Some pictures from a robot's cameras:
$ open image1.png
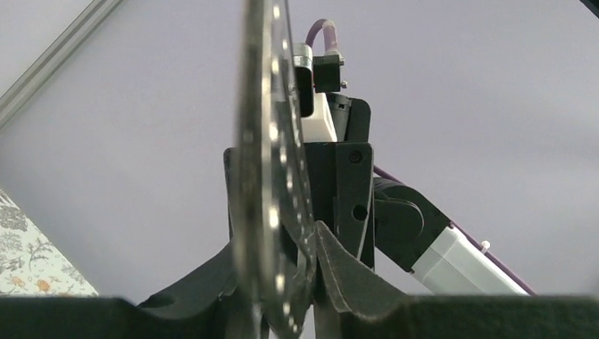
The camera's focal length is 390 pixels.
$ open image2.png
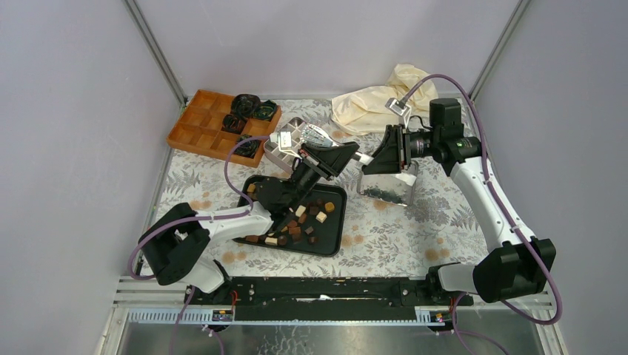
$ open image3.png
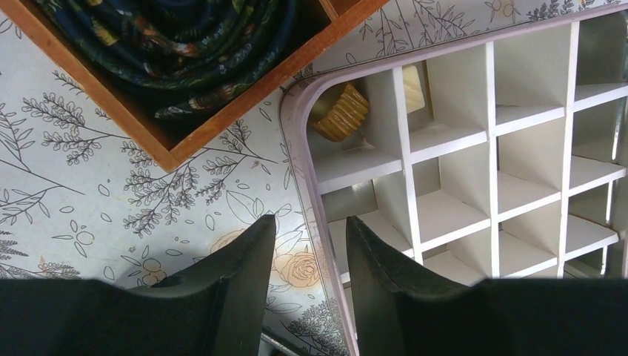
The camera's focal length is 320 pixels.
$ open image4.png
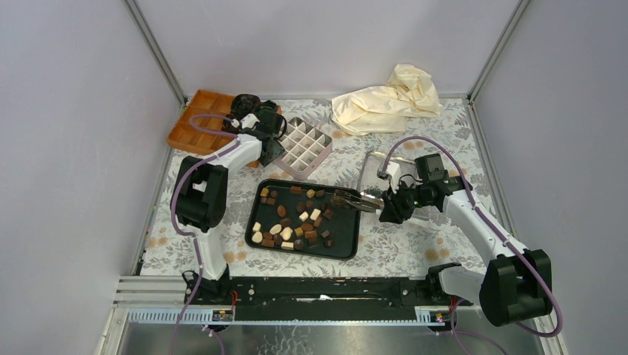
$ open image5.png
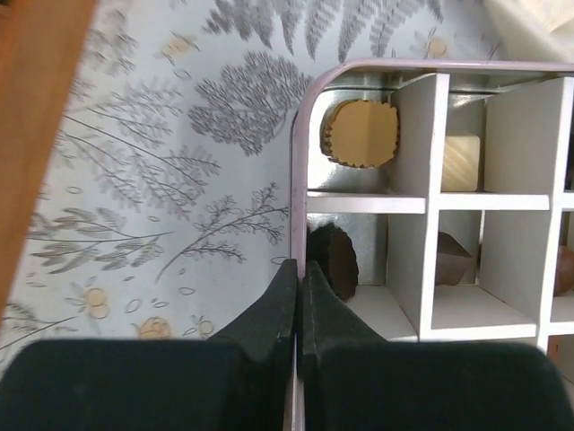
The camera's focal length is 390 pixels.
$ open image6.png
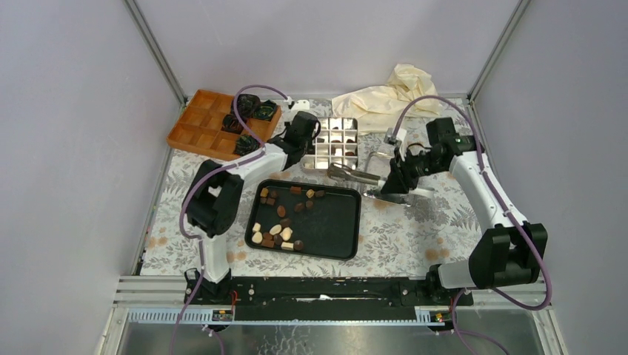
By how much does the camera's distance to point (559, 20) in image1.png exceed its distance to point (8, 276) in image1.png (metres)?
By about 0.150 m.

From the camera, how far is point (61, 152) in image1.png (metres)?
Maybe 0.715 m.

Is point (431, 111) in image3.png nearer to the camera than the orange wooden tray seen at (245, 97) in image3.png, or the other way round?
That's the orange wooden tray seen at (245, 97) in image3.png.

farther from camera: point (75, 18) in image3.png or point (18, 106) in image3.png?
That would be point (18, 106) in image3.png.

